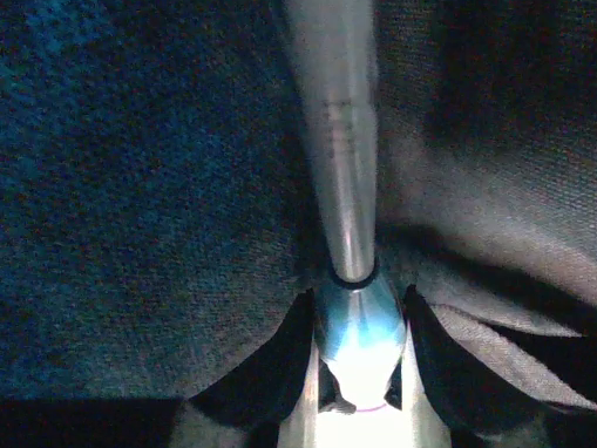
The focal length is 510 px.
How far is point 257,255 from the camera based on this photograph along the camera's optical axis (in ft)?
0.41

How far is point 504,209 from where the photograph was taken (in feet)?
0.35

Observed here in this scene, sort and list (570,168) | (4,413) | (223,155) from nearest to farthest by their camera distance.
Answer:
(4,413), (570,168), (223,155)

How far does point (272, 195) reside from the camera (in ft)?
0.40

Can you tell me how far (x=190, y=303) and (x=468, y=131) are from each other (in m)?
0.07

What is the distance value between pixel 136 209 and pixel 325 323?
0.05 m

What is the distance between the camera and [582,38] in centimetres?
7.9

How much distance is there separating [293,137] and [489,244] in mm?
52

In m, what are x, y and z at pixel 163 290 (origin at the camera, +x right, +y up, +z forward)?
(-0.029, -0.015, 0.115)

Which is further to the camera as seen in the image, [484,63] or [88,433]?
[484,63]

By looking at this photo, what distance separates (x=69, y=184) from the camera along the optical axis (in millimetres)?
102

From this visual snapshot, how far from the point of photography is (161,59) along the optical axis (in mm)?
98

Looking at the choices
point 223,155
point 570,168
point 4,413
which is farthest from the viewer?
point 223,155

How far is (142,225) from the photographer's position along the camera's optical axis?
0.361ft

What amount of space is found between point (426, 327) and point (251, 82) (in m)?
0.06

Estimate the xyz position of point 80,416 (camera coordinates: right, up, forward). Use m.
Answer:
(-0.017, -0.015, 0.041)

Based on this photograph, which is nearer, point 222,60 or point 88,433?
point 88,433

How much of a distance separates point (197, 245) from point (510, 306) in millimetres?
77

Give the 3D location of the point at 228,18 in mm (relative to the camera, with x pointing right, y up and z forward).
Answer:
(-13, 39, 100)

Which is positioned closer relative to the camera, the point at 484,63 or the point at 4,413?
the point at 4,413

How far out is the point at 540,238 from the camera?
10.2 centimetres

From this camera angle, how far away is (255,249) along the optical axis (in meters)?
0.12
